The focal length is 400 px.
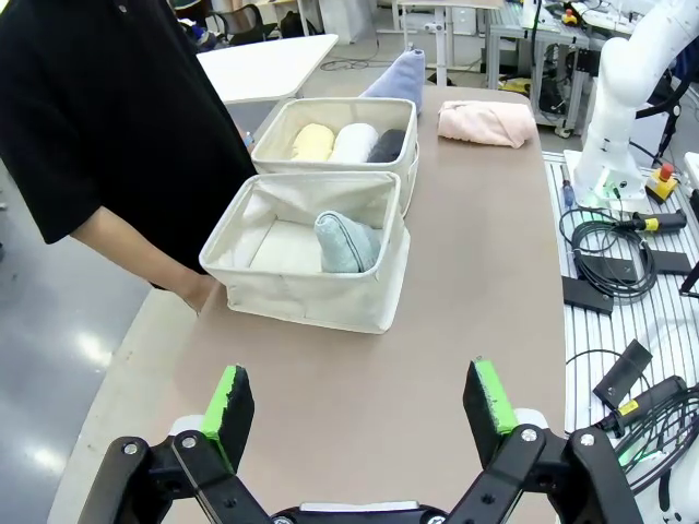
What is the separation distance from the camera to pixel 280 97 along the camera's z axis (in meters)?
1.184

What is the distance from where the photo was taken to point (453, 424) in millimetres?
484

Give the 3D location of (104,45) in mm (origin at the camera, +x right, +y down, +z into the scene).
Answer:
(-375, -341, 458)

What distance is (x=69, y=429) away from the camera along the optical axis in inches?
57.55

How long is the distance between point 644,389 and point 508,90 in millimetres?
2348

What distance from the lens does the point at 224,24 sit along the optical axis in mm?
3223

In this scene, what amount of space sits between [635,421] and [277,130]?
2.910 ft

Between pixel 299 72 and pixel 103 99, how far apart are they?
0.910 meters

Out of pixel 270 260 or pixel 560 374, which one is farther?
pixel 270 260

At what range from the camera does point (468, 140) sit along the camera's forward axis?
834 mm

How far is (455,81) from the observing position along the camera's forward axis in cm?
284.4

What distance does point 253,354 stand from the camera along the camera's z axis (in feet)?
1.937

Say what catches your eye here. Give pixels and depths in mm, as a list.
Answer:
- pale mint-green cone towel [346, 240]: 504 mm

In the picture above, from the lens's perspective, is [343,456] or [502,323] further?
[502,323]

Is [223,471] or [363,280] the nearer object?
[223,471]

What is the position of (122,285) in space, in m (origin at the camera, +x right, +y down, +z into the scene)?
(-1.279, 0.108, 2.003)

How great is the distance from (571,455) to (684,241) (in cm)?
104.1

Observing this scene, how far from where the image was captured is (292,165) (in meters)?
0.664
